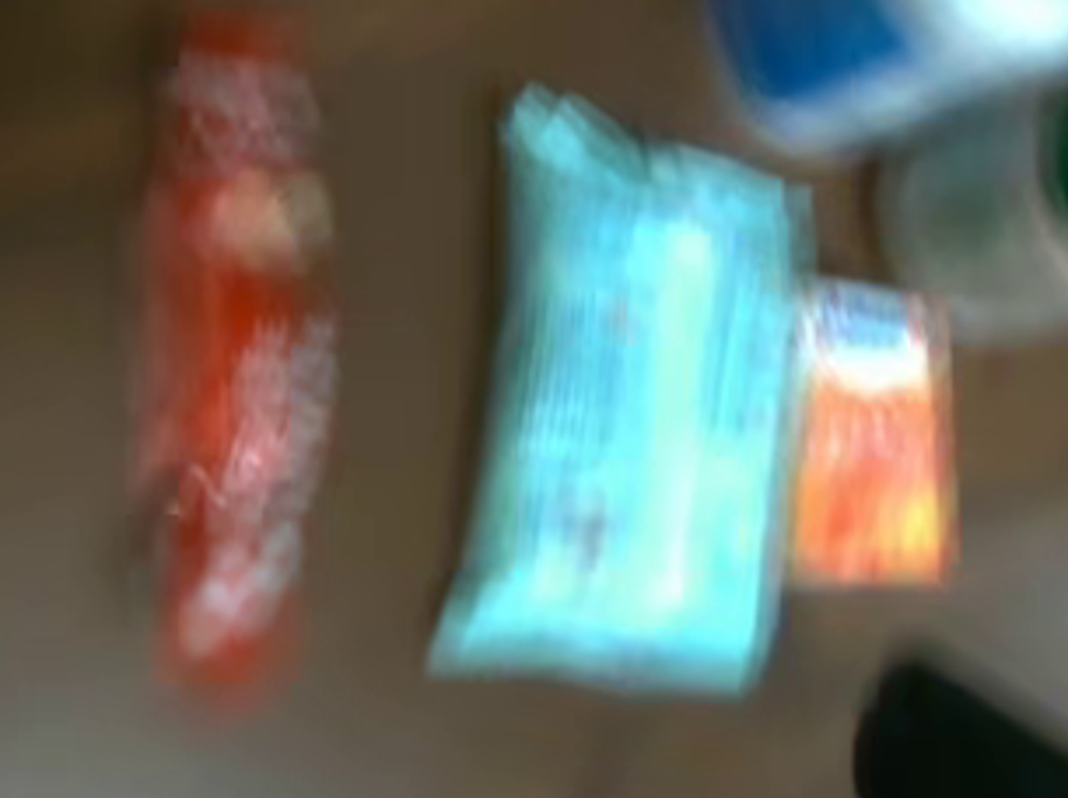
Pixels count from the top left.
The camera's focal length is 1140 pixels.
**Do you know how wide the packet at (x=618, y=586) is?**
7.8 centimetres.

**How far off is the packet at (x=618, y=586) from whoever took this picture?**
27.9 centimetres.

